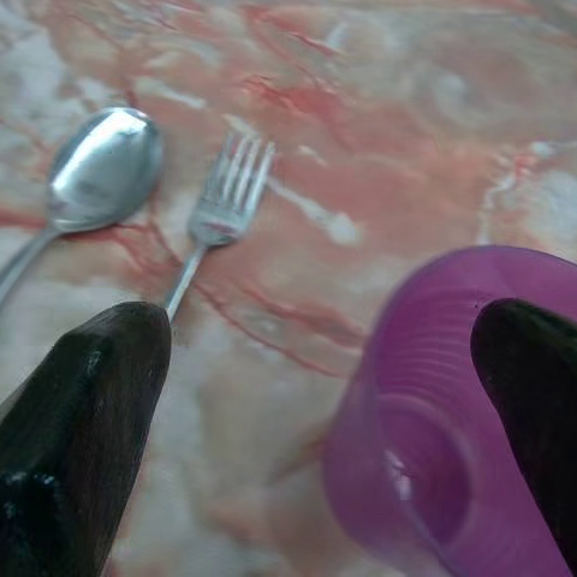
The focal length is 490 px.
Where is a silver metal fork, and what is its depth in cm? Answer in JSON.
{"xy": [224, 216], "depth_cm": 20.5}
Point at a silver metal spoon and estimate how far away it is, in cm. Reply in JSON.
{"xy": [58, 216], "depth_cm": 18.4}
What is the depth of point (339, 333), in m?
0.19
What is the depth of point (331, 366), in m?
0.18
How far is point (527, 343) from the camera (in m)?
0.09
